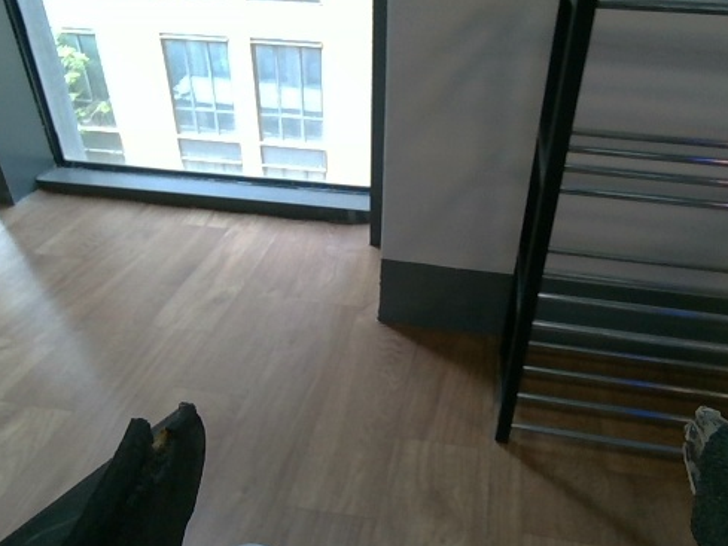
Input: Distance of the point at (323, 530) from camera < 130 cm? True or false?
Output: true
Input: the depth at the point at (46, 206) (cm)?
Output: The camera is 138.8 cm from the point at (46, 206).
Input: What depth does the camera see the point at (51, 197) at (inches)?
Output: I'd estimate 56.8 in.
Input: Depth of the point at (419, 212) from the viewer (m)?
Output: Its depth is about 0.809 m.
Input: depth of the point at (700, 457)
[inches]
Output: Depth: 3.5 in.
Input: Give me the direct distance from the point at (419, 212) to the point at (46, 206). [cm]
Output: About 99.0 cm.
